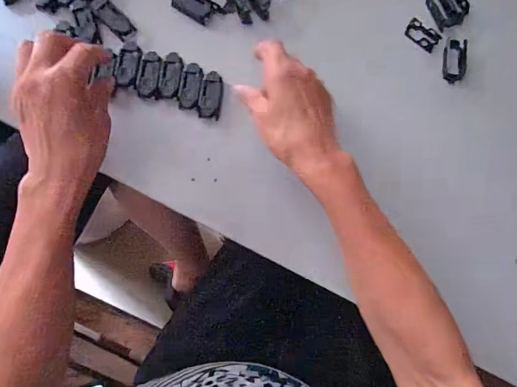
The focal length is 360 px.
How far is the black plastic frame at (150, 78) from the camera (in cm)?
38.0
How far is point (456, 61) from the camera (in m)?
0.401
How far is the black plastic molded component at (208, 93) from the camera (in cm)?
38.3
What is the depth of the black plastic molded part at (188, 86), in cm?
38.1
